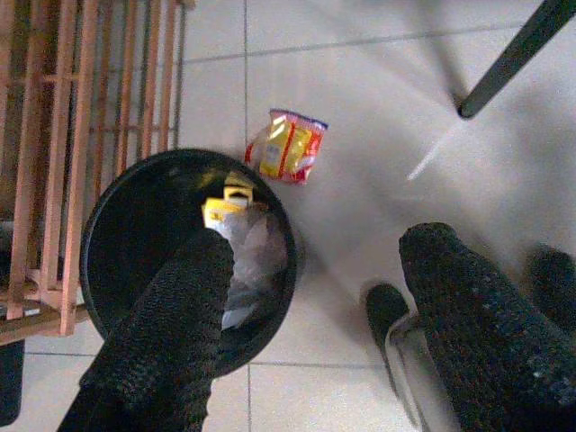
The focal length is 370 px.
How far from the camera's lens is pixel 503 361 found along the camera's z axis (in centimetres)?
5.8

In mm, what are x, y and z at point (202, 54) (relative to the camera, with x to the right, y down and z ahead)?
(-157, -288, 650)

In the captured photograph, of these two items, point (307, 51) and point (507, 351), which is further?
point (307, 51)

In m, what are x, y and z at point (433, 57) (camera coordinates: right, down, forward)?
(0.239, -0.265, 0.606)

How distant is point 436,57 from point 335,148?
0.23 meters

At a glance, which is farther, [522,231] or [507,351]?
[522,231]

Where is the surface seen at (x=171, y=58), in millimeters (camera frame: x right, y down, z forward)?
(-209, -277, 643)

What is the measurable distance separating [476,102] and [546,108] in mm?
121

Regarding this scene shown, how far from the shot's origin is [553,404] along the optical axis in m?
0.05

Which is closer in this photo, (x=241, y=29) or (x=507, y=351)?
(x=507, y=351)

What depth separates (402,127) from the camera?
0.61 metres

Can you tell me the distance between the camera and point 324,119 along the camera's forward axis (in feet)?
2.02

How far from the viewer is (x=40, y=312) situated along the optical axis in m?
0.42

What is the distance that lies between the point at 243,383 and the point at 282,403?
0.08m

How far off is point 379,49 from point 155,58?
0.39 meters

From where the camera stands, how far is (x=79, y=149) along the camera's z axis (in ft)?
1.34

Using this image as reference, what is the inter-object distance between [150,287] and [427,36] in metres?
0.67

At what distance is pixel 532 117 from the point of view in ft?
1.90

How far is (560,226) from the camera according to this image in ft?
1.86

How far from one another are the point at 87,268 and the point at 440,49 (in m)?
0.61

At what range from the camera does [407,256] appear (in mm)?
101
